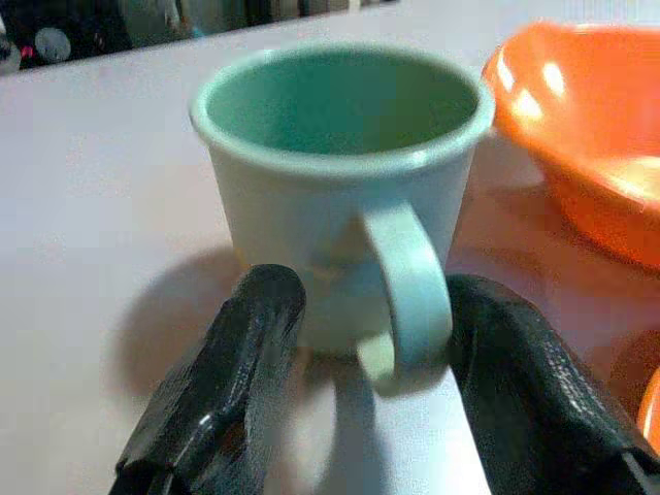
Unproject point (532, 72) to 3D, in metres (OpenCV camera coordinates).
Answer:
(0.102, -0.090, 0.211)

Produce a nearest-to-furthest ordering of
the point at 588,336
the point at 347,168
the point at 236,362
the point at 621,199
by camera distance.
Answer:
the point at 236,362
the point at 347,168
the point at 621,199
the point at 588,336

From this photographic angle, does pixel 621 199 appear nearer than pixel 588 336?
Yes

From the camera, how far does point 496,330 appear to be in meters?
0.073

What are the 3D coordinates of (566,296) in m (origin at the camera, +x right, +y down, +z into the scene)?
(0.090, 0.018, 0.160)

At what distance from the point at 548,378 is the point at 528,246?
0.424 ft

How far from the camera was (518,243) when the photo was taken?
180 mm

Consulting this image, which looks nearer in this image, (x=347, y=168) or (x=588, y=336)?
(x=347, y=168)

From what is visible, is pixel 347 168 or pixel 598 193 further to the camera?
pixel 598 193

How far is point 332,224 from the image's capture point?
10.0 centimetres

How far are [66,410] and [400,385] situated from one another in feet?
0.360

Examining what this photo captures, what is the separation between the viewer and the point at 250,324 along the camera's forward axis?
0.072m

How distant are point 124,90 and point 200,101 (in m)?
0.244

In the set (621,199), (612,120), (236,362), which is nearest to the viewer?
(236,362)

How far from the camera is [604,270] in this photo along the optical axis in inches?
6.59

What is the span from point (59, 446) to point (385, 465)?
9.6 cm

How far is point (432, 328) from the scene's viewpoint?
0.080 m

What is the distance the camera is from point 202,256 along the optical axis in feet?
0.598

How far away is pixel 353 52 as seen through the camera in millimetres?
150

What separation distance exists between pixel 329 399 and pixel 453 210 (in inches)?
2.81

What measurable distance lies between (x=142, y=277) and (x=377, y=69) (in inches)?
4.90

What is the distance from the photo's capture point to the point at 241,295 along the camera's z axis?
3.33 inches

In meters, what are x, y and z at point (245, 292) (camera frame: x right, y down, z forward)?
(-0.018, 0.009, 0.085)
